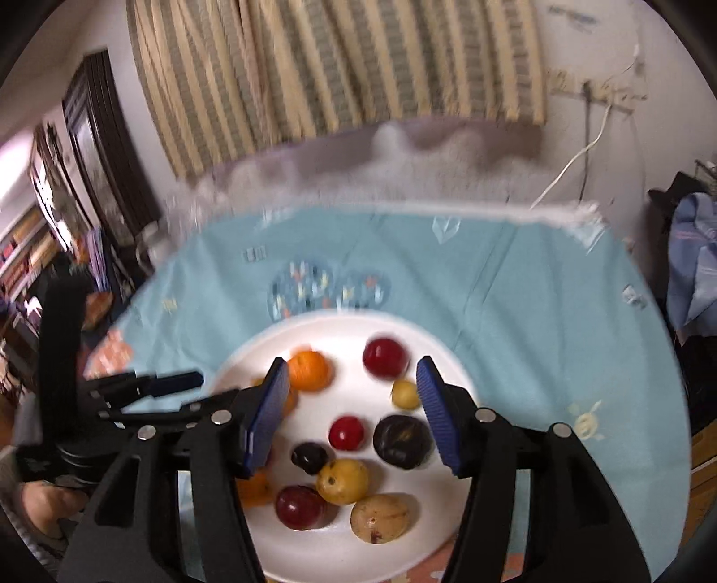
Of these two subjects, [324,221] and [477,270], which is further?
[324,221]

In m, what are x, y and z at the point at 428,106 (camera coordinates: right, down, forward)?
(0.203, -0.512, 0.615)

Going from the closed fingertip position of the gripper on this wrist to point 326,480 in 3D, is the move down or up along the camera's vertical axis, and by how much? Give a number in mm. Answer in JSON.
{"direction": "down", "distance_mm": 95}

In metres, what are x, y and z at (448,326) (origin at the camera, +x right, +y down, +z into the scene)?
(0.095, 0.034, 0.268)

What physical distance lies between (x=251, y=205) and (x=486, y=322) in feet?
3.77

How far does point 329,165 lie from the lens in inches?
36.53

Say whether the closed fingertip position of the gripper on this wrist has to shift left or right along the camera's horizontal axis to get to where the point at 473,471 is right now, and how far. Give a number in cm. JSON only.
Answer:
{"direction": "right", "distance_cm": 3.2}

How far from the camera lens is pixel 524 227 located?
13.74 inches

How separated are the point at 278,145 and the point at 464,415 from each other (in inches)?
34.26

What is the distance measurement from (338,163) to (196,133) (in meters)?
0.60

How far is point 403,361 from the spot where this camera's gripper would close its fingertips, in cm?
11.1

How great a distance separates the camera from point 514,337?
235mm

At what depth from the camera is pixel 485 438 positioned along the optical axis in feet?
0.21

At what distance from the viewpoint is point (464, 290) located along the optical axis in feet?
0.97

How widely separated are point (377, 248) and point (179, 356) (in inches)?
12.81

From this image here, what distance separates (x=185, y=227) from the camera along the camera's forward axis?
102.2cm

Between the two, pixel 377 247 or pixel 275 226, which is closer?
pixel 377 247

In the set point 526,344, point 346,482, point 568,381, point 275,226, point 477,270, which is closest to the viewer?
point 346,482

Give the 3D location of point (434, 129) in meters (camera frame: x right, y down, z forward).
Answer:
(0.251, -0.513, 0.732)

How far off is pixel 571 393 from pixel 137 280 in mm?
2184

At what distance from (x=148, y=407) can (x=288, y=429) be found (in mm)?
223

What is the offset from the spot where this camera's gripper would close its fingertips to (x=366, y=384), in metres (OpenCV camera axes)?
(0.010, 0.048, 0.119)

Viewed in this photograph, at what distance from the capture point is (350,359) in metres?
0.27

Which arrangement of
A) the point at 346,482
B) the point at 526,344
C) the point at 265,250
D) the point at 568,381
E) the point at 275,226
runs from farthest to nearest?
the point at 275,226
the point at 265,250
the point at 526,344
the point at 568,381
the point at 346,482

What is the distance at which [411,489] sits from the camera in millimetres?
167

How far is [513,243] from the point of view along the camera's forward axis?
1.087 feet
